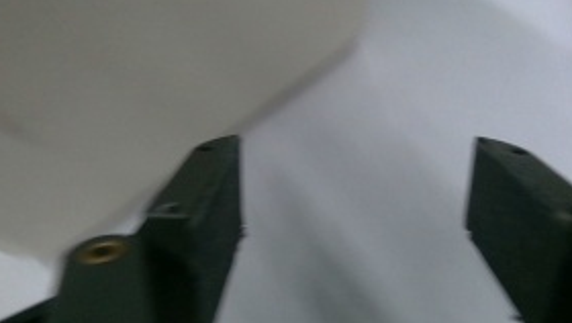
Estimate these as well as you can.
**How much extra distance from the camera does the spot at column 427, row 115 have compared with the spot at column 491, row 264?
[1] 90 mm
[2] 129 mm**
1

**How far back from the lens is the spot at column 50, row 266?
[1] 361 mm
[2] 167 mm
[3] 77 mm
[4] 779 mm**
2

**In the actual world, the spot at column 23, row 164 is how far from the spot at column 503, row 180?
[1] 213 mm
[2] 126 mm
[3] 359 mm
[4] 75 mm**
2

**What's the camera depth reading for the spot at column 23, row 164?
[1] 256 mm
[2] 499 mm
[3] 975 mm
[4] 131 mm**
4

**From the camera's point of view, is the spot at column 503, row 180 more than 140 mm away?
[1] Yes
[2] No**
2

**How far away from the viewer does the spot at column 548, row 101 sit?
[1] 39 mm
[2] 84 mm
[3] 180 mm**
3

